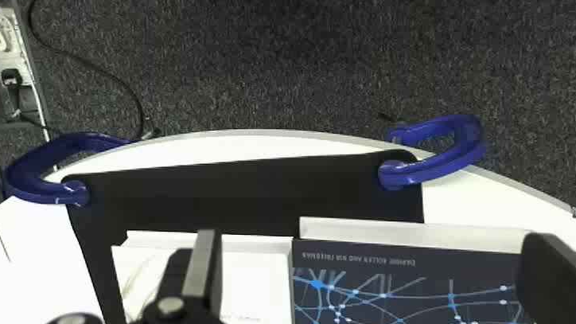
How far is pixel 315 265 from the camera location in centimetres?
49.1

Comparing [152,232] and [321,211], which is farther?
[152,232]

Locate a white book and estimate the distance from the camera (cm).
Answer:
(257, 275), 52.1 cm

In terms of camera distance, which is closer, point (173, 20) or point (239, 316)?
point (239, 316)

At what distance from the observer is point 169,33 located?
1253mm

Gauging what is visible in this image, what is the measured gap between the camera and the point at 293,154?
1.678 ft

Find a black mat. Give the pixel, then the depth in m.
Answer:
[229, 192], 0.540 m

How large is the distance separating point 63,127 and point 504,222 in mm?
1204

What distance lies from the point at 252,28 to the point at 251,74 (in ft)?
0.337

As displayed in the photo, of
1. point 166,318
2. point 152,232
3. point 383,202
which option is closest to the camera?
point 166,318

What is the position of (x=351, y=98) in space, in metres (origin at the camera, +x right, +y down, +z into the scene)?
(0.140, -0.141, 1.230)

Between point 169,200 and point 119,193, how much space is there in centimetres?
5.7

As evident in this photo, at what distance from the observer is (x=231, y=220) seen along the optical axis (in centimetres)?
55.2

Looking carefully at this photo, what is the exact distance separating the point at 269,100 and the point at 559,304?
3.753ft

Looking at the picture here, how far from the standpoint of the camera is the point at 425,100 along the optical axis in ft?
3.943

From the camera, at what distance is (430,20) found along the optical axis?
1141mm

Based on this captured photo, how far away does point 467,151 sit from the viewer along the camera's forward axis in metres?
0.464

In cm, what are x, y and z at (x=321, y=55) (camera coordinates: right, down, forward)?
(7.3, -23.3, 120.7)

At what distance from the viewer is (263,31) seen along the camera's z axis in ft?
3.975
